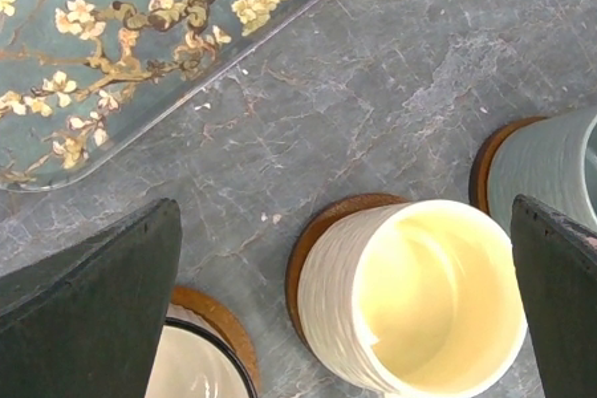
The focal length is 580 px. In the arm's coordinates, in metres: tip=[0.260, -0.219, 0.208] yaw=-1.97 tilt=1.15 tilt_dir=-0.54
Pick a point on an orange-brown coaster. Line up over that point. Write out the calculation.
Orange-brown coaster: pixel (307, 242)
Spot straight below the gripper: (248, 250)
Offset right in the image ~ 0.033 m
Offset up in the image ~ 0.004 m
Image right, in the arm's axes = (cos(yaw), sin(yaw)) = (cos(-1.97), sin(-1.97)) = (-0.389, -0.921)
Image up, in the arm's axes = (-sin(yaw), cos(yaw)) = (0.921, -0.389)
Move = offset right * image right + offset up * image up = 0.033 * (-0.389, -0.921) + 0.004 * (0.921, -0.389) = (-0.009, -0.032) m
Goal = tip + move = (0.260, -0.219) + (-0.009, -0.032) = (0.251, -0.251) m
Distance to move = sqrt((-0.009)**2 + (-0.032)**2) = 0.033 m
Lined up before moving (within 0.02 m)? 0.033 >= 0.02, so no
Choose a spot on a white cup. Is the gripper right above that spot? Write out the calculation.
White cup: pixel (409, 296)
Spot straight below the gripper: (248, 250)
Offset right in the image ~ 0.096 m
Offset up in the image ~ -0.028 m
Image right, in the arm's axes = (cos(yaw), sin(yaw)) = (cos(-1.97), sin(-1.97)) = (-0.389, -0.921)
Image up, in the arm's axes = (-sin(yaw), cos(yaw)) = (0.921, -0.389)
Move = offset right * image right + offset up * image up = 0.096 * (-0.389, -0.921) + (-0.028) * (0.921, -0.389) = (-0.063, -0.078) m
Goal = tip + move = (0.260, -0.219) + (-0.063, -0.078) = (0.197, -0.297) m
Distance to move = sqrt((-0.063)**2 + (-0.078)**2) = 0.100 m
Lined up (within 0.02 m)? 0.100 >= 0.02, so no
